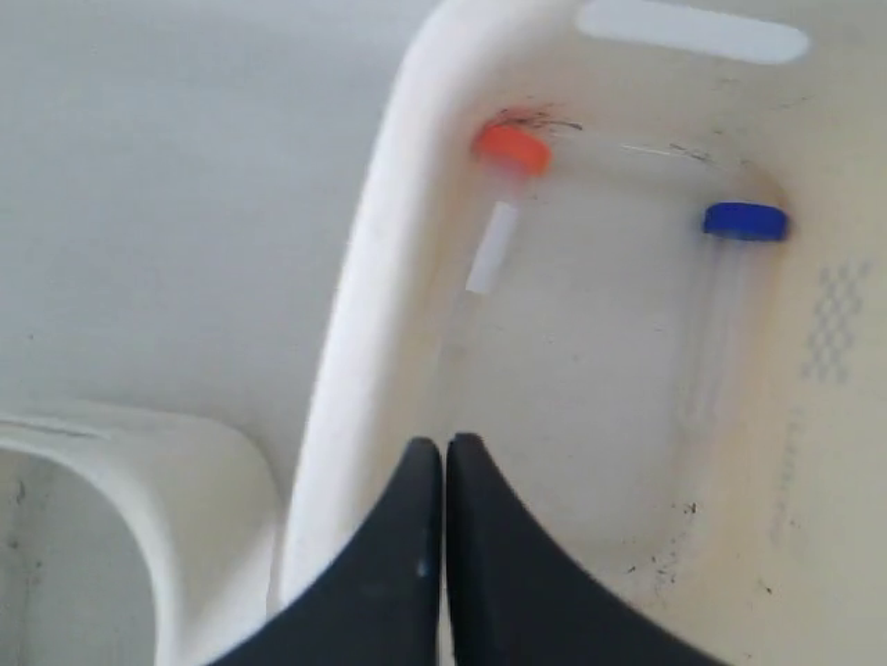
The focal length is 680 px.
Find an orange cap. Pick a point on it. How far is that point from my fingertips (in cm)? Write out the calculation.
Where the fingertips would meet: pixel (438, 488), depth: about 12.0 cm
Orange cap: pixel (512, 147), depth: about 31.8 cm
Ahead = object depth - fingertip depth = 31.8 - 12.0 = 19.8 cm
Right of the fingertips: about 3.3 cm
Down from the fingertips: about -10.6 cm
Straight-line distance = sqrt(ahead^2 + right^2 + down^2) = sqrt(19.8^2 + 3.3^2 + (-10.6)^2) = 22.7 cm
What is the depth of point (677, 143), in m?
0.34
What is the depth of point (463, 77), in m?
0.25
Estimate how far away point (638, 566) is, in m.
0.33
